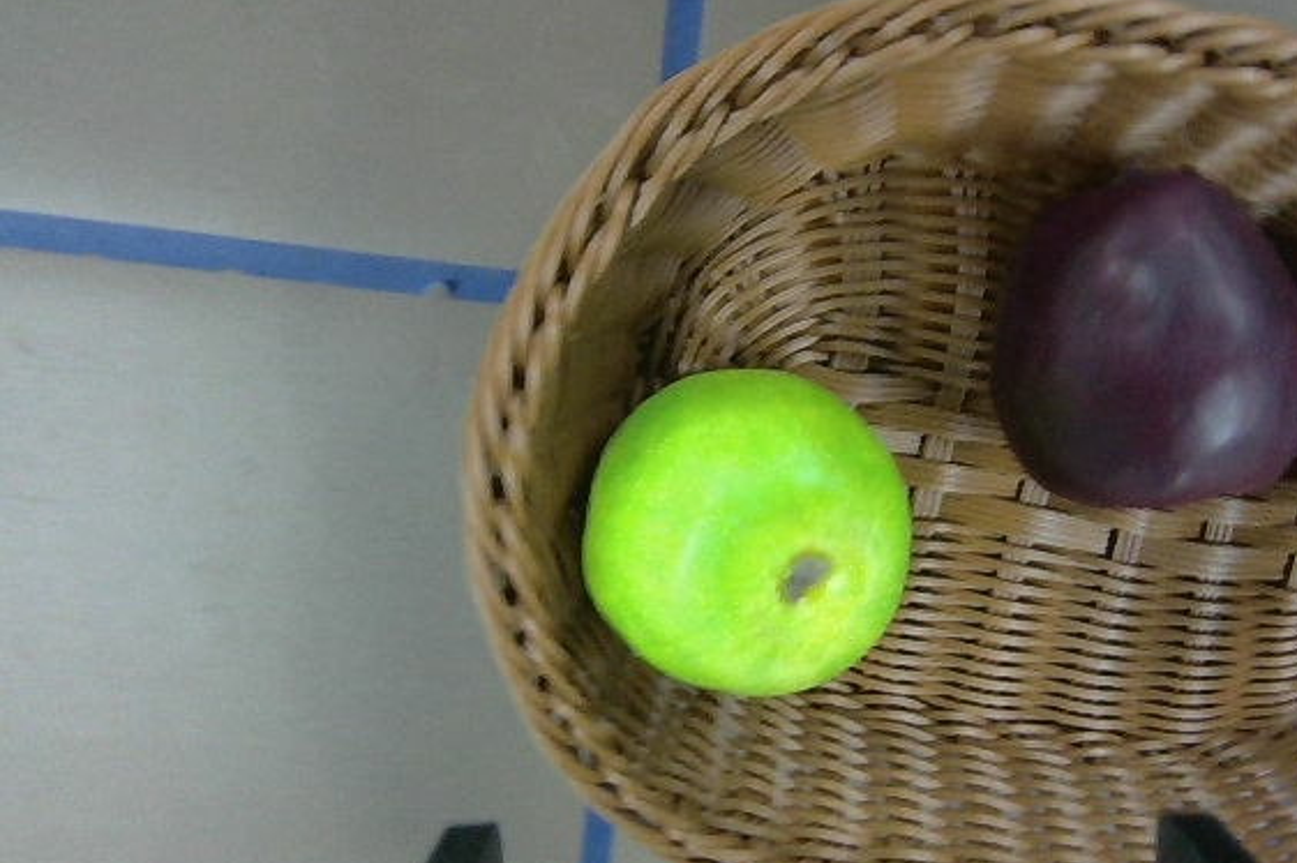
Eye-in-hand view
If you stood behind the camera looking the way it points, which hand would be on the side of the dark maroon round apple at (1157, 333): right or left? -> right
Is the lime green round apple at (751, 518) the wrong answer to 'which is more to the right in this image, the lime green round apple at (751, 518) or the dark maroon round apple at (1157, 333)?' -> yes
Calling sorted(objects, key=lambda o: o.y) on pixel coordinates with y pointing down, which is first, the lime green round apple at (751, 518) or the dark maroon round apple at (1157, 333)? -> the dark maroon round apple
